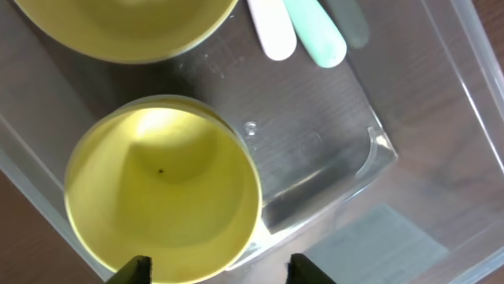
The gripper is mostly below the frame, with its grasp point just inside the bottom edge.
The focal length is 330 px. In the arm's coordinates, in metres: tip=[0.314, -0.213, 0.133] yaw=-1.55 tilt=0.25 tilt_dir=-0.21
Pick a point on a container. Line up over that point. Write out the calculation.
Container: pixel (386, 136)
Where the gripper would land: (199, 174)
Gap right in the picture ≈ 0.137 m
Gap up in the picture ≈ 0.019 m
Picture right, in the arm's axes = (cos(yaw), sin(yaw)) = (cos(-1.55), sin(-1.55)) = (0.021, -1.000)
Picture up, in the arm's axes = (-sin(yaw), cos(yaw)) = (1.000, 0.021)
Move = gap right × picture right + gap up × picture up = 0.137 × (0.021, -1.000) + 0.019 × (1.000, 0.021) = (0.022, -0.137) m
Target = tip + move = (0.314, -0.213) + (0.022, -0.137) = (0.336, -0.350) m
Distance to move = √(0.022² + (-0.137)²) = 0.139 m
Lined up to begin with (within 0.02 m)? 0.139 ≥ 0.02, so no
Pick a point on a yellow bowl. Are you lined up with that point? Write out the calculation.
Yellow bowl: pixel (163, 188)
Where the gripper would land: (199, 174)
Gap right in the picture ≈ -0.021 m
Gap up in the picture ≈ -0.008 m
Picture right, in the arm's axes = (cos(yaw), sin(yaw)) = (cos(-1.55), sin(-1.55)) = (0.021, -1.000)
Picture up, in the arm's axes = (-sin(yaw), cos(yaw)) = (1.000, 0.021)
Move = gap right × picture right + gap up × picture up = -0.021 × (0.021, -1.000) + (-0.008) × (1.000, 0.021) = (-0.008, 0.021) m
Target = tip + move = (0.314, -0.213) + (-0.008, 0.021) = (0.306, -0.192) m
Distance to move = √((-0.008)² + 0.021²) = 0.022 m
Lined up (within 0.02 m)? 0.022 ≥ 0.02, so no
